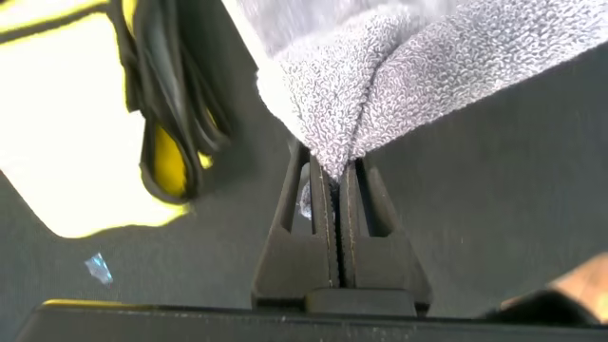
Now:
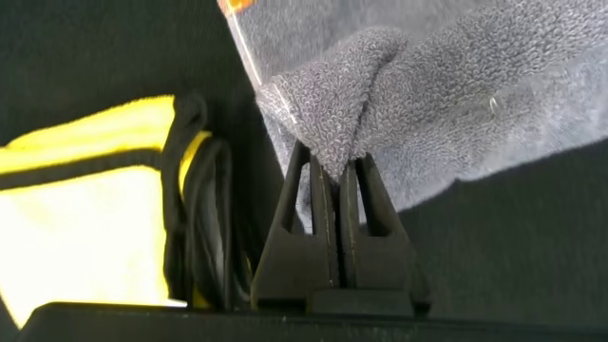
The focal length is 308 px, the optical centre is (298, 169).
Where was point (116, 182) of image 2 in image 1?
[74, 37]
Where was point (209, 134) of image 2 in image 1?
out of view
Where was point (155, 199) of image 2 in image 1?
[109, 42]
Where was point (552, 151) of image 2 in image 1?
out of view
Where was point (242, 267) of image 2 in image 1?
[203, 113]
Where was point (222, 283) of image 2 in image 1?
[183, 119]
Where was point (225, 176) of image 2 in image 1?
[169, 17]
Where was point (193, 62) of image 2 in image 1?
out of view
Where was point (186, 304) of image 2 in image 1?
[146, 122]
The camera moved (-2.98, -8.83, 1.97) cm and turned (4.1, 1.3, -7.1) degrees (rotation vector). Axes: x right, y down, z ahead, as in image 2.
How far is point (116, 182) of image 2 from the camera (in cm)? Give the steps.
Match in image 1: (74, 37)
Lens distortion: small
Without the rotation = (74, 37) rotated by (-4.1, -1.3, 7.1) degrees = (87, 34)
Shift in y = 34 - 182 = -148 px
Pixels from centre = 34 - 169 = -135 px
Depth = (focal length * move down - pixels from centre * move ahead) / shift = (308 * (-8.83) - (-135) * 1.97) / (-148) = (-2719.64 - (-265.95)) / (-148) = -2453.69 / (-148) = 16.6 cm
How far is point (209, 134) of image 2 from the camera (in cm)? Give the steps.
Match in image 1: out of view, so can't triangulate
Depth: about 15.8 cm
